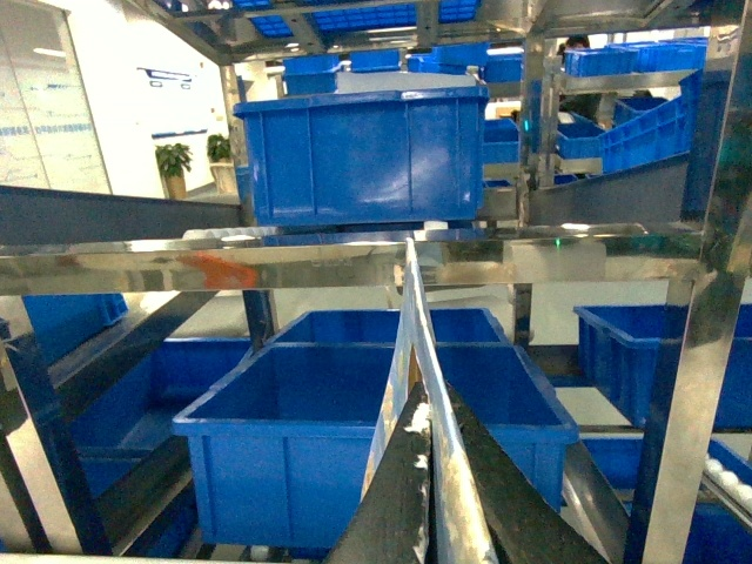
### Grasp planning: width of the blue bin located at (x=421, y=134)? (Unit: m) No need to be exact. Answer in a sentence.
The width of the blue bin located at (x=421, y=134) is 0.17 m.

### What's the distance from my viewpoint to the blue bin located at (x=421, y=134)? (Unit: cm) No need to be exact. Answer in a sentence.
In camera coordinates, the blue bin located at (x=421, y=134) has a depth of 63 cm.

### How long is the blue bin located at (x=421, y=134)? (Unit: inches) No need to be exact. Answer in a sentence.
Along its longest axis, the blue bin located at (x=421, y=134) measures 13 in.

